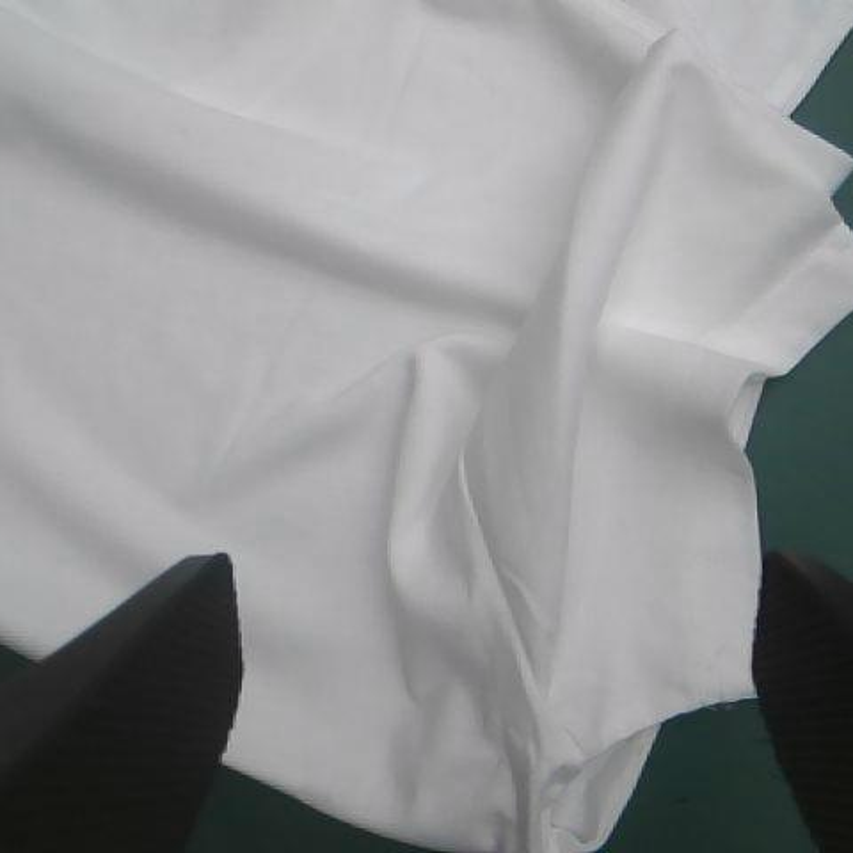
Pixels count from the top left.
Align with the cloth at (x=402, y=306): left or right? Left
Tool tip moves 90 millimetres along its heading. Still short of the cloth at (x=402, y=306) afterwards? Yes
